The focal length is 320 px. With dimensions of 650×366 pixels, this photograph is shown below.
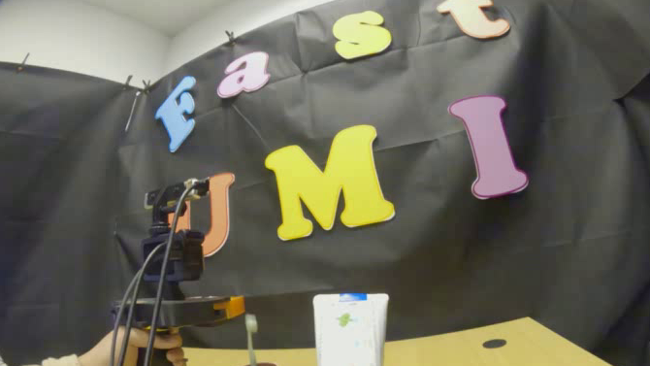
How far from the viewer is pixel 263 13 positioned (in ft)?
5.911

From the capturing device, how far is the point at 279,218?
3.105ft

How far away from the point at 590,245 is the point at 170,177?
1463 mm

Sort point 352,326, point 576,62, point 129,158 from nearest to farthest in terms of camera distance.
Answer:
point 352,326, point 576,62, point 129,158

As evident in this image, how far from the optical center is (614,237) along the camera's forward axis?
0.510m

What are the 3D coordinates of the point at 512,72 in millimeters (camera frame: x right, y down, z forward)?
(519, -396, 734)

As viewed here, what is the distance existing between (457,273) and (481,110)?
494 mm

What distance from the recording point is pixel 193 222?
42.16 inches

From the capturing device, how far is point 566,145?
0.629 m

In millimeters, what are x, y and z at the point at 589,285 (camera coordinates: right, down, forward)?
(657, 254, 525)

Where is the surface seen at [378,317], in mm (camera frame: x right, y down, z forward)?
(23, 67, 124)

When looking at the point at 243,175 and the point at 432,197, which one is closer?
the point at 432,197

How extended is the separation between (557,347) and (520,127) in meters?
0.605

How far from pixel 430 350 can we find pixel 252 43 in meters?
1.422

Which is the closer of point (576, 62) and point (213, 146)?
point (576, 62)

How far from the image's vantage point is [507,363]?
388 mm

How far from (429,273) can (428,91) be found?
0.593 meters

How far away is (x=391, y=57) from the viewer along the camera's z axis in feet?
3.121

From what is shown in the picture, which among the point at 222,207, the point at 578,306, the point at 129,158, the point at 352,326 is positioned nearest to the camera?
the point at 352,326

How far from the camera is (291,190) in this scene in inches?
37.66

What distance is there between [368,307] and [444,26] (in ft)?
3.653

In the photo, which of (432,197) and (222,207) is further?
(222,207)

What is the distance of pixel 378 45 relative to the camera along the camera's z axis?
98.5 cm
